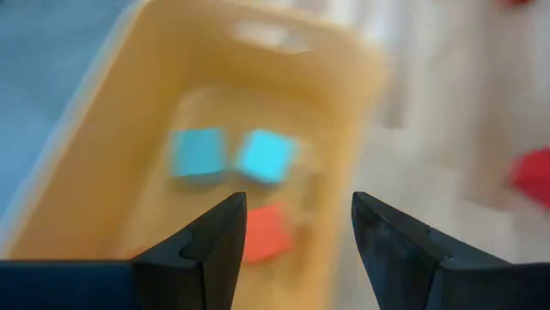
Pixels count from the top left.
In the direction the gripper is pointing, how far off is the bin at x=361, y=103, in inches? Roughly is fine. The bin at x=361, y=103 is 3 inches ahead.
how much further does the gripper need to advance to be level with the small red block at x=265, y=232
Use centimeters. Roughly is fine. 4 centimeters forward.
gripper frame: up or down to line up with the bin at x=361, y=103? Go up.
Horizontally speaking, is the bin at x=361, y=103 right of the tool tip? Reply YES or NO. YES
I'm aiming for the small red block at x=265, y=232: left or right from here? It's left for the small red block at x=265, y=232.
